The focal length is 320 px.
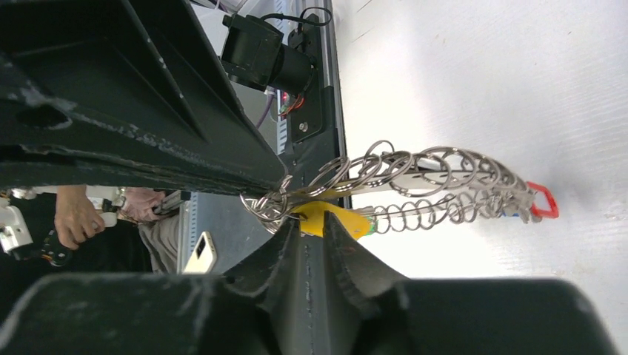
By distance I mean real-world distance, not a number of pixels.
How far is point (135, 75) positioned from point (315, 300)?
1.229ft

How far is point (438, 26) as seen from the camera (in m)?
0.333

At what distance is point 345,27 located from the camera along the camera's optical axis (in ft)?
1.461

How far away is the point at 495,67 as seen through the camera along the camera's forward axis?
0.284 metres

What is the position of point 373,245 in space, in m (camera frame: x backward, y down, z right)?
(-0.359, 0.074, 0.067)

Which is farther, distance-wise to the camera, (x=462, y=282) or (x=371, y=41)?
(x=371, y=41)

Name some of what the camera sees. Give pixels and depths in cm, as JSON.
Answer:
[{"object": "phone", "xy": [198, 253], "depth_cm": 69.8}, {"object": "red key", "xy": [544, 200], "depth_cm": 24.1}]

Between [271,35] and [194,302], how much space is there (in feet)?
1.379

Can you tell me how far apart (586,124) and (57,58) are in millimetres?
304

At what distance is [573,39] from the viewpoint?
243 mm

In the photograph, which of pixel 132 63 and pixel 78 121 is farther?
pixel 132 63

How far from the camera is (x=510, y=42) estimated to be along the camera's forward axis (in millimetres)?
277

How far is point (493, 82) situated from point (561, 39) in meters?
0.054

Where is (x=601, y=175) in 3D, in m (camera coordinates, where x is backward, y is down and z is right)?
(-0.220, -0.003, 0.200)

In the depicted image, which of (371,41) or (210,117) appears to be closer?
(210,117)

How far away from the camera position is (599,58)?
9.04 inches

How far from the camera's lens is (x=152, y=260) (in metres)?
1.014

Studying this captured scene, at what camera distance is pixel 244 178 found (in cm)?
12.1
